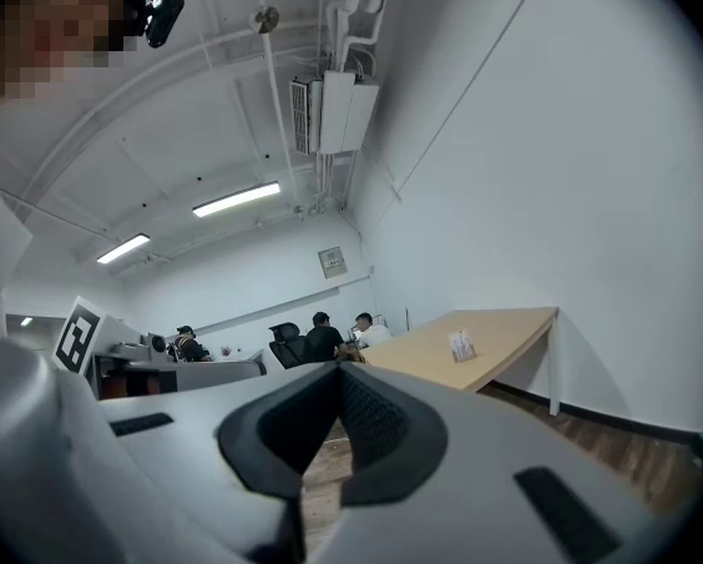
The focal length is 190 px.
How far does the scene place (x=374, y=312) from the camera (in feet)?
12.456

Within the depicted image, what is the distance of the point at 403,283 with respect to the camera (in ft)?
8.744

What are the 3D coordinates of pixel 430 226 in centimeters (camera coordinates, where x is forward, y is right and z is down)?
(170.0, 76.3, -52.4)

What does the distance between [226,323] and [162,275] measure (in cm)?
199.7

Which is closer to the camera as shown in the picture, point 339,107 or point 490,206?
point 490,206

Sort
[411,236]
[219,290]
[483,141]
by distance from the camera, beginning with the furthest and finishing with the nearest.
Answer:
[219,290], [411,236], [483,141]

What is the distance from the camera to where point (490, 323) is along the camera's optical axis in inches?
42.05

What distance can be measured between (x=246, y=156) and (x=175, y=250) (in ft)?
8.338

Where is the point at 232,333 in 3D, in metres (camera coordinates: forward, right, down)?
(3.339, -2.395, 1.078)

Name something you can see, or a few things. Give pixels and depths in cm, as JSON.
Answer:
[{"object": "card holder", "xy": [464, 346], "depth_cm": 82.2}]

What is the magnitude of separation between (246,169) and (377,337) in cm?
311.0

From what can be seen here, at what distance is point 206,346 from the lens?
322.0 cm

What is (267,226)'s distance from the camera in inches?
141.52

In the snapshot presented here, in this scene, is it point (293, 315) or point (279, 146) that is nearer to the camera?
point (279, 146)

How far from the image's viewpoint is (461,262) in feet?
4.830

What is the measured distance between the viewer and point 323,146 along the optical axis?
5.909ft

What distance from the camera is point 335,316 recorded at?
3686 millimetres

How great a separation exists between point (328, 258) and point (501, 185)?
315.7 centimetres
